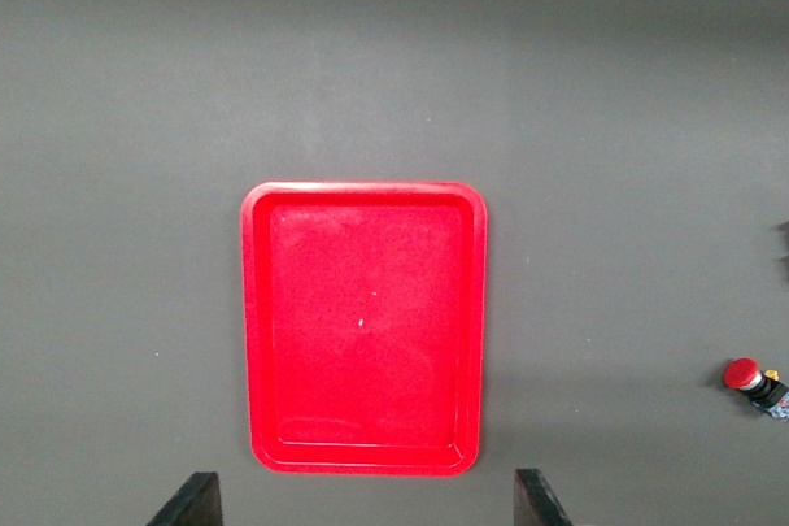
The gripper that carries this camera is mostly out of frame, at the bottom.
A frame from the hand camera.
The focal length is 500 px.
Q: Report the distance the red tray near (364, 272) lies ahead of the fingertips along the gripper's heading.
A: 41.5 cm
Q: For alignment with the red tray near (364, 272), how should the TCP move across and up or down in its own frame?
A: left by 3.2 cm, then up by 7.3 cm
